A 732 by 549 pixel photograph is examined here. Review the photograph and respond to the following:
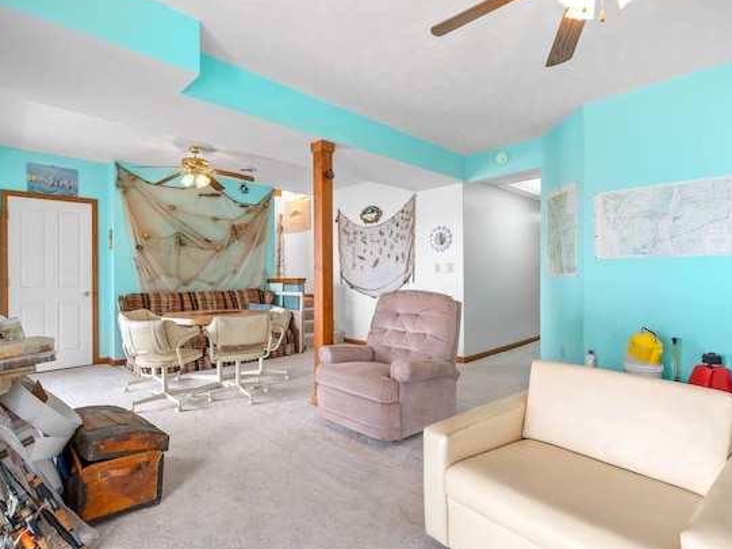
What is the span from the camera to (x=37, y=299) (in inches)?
178

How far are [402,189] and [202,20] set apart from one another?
3.95 m

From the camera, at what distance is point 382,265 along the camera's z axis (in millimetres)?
6117

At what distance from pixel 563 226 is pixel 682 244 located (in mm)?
1049

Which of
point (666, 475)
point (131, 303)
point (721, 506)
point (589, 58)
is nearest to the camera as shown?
point (721, 506)

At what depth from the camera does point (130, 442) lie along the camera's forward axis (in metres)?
1.92

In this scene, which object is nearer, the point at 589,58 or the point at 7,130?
the point at 589,58

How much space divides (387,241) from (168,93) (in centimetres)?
391

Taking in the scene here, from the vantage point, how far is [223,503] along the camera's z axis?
203cm

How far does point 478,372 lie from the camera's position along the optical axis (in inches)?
191

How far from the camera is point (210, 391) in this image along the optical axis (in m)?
3.80

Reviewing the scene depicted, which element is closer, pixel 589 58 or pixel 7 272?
pixel 589 58

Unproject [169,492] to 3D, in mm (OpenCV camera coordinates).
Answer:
(-1057, 1176, 2117)

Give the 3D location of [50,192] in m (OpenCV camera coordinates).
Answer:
(-3.78, -0.98, 4.65)

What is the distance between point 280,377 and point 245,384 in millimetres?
449

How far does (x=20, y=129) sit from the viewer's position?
3.84m

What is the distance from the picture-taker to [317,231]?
369 cm

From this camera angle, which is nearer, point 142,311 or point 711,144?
point 711,144

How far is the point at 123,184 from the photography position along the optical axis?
500 cm

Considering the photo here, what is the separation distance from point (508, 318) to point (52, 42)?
589 centimetres

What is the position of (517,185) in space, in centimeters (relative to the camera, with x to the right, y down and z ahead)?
(223, -131, 608)

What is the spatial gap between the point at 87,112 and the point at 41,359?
75.0 inches

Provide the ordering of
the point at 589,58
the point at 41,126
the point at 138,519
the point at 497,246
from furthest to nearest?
the point at 497,246 > the point at 41,126 > the point at 589,58 > the point at 138,519
